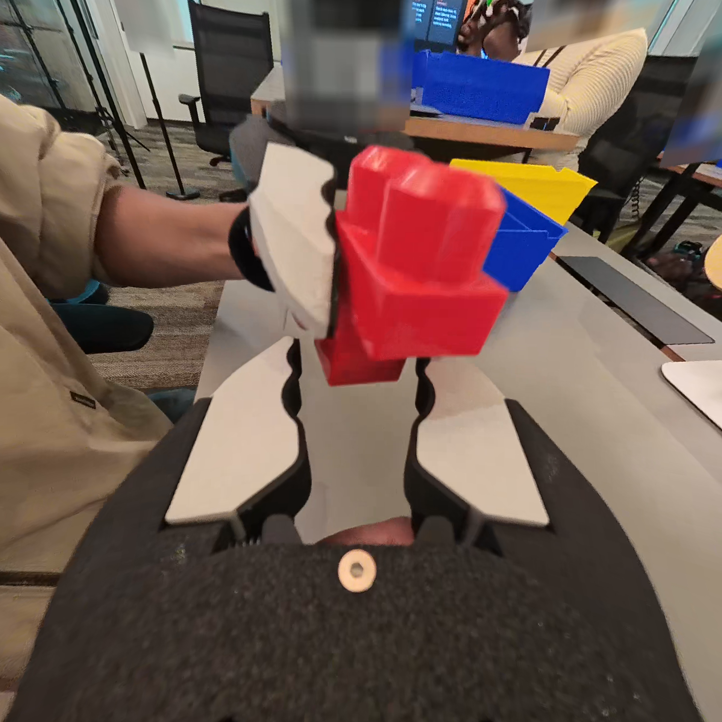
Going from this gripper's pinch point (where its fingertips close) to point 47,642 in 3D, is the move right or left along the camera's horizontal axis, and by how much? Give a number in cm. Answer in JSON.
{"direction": "left", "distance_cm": 4.6}

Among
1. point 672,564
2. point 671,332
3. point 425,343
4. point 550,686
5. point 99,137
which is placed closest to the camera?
point 550,686

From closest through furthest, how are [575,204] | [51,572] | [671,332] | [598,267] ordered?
[51,572]
[671,332]
[598,267]
[575,204]

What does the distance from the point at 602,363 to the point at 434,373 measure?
0.397 m

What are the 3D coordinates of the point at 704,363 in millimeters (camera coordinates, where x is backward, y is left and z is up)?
(-395, -447, -4)

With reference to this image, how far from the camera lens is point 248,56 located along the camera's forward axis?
184.9cm

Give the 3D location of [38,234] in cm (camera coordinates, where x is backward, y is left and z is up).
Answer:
(-25.7, 27.4, 10.7)

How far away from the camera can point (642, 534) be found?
239mm

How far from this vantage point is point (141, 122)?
11.984 ft

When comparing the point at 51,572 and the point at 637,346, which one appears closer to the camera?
the point at 51,572

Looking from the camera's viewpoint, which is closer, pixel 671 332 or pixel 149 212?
pixel 149 212

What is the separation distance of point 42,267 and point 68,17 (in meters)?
4.287

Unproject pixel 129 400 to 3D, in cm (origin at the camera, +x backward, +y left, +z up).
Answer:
(-40.5, 31.0, -5.3)

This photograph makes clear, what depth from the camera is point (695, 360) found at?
40.6 centimetres

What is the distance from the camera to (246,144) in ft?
0.380

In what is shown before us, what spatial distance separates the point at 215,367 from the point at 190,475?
267 millimetres

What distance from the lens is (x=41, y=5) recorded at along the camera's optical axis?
2.620 m

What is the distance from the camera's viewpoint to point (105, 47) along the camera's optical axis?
313.7cm

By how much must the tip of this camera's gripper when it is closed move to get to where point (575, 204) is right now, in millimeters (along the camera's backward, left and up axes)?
(-504, -460, 326)

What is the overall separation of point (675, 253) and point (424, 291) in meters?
3.573

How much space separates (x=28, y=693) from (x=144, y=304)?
70.02 inches

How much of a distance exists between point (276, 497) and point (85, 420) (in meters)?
0.288

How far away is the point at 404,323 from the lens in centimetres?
6.9

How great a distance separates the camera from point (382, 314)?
68mm

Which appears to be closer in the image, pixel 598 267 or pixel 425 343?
pixel 425 343

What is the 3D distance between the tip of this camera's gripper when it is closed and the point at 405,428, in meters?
0.164

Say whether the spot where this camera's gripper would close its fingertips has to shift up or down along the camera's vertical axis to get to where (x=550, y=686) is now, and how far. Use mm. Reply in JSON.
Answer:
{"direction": "down", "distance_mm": 51}
